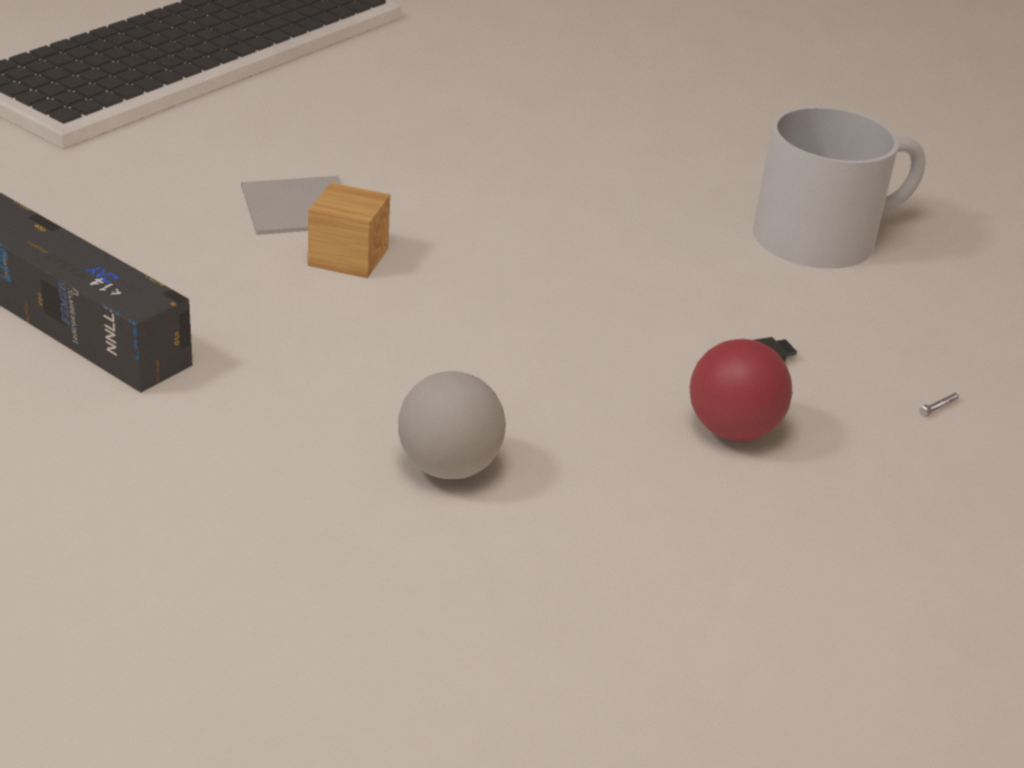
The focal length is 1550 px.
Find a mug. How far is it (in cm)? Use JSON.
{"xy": [828, 192], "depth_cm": 100.1}
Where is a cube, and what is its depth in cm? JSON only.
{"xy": [348, 230], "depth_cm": 96.2}
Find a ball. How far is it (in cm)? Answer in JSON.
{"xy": [451, 425], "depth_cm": 78.4}
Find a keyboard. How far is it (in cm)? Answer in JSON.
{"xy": [168, 60], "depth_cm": 118.2}
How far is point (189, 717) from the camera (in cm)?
67.2
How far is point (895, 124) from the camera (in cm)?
123.0
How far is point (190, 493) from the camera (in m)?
0.79
